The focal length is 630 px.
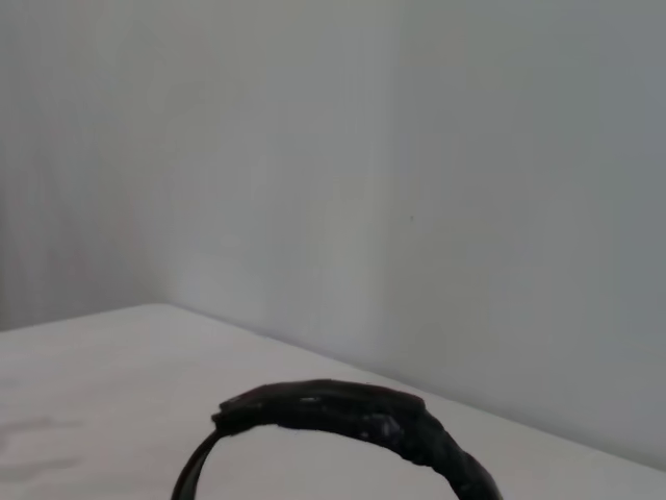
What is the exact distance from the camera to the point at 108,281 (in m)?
1.008

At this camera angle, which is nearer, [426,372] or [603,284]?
[603,284]

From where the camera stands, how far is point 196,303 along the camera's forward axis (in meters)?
0.846

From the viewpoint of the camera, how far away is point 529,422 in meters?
0.522

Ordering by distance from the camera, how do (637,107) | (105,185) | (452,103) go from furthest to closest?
1. (105,185)
2. (452,103)
3. (637,107)

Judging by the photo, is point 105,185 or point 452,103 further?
point 105,185

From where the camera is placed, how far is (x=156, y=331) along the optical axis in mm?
761

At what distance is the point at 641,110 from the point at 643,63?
3.1 centimetres

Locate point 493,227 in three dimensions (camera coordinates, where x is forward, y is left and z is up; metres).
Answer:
(0.525, -0.128, 0.020)

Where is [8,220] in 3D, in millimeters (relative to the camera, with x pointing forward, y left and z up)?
(1243, 647, 61)

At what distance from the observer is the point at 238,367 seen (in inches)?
25.22

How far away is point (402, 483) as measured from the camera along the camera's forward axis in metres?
0.430

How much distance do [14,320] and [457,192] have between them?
108.7cm

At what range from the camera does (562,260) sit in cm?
48.9

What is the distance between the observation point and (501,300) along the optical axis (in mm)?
532

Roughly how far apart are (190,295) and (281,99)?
1.050 ft

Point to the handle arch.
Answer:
(343, 411)

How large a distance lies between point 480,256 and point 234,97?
13.73 inches
